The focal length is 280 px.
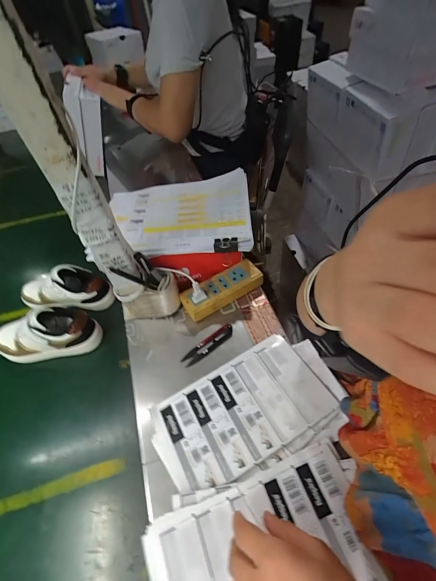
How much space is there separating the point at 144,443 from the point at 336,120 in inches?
34.83

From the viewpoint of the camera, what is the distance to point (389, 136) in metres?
0.595

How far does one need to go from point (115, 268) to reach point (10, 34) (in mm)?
267

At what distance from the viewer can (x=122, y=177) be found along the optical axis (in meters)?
0.993

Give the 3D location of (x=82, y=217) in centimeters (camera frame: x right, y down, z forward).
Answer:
(-17.0, -9.1, 35.6)

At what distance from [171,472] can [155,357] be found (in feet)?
0.587

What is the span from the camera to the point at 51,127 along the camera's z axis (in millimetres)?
275

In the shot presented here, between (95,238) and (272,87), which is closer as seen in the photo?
(95,238)

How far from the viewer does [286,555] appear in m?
0.212

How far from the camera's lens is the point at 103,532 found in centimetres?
36.5

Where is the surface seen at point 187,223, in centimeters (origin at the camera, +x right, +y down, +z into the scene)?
(-5.8, -12.8, 54.3)

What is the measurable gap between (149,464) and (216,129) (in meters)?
0.883

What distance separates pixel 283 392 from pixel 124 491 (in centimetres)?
26.2

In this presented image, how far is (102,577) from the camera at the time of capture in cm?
33.8

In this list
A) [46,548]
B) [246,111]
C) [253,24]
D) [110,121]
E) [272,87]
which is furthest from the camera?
[272,87]

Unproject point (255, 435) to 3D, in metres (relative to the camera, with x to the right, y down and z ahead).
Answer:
(0.051, 0.198, 0.387)

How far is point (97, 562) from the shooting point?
347mm

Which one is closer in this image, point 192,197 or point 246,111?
point 192,197

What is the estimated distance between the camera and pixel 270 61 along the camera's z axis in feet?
5.766

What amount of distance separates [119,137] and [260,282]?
48.79 inches

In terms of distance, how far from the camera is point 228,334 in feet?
1.638

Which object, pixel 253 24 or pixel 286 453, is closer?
pixel 286 453

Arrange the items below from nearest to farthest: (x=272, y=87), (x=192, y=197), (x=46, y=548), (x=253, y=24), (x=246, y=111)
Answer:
(x=46, y=548) < (x=192, y=197) < (x=246, y=111) < (x=253, y=24) < (x=272, y=87)
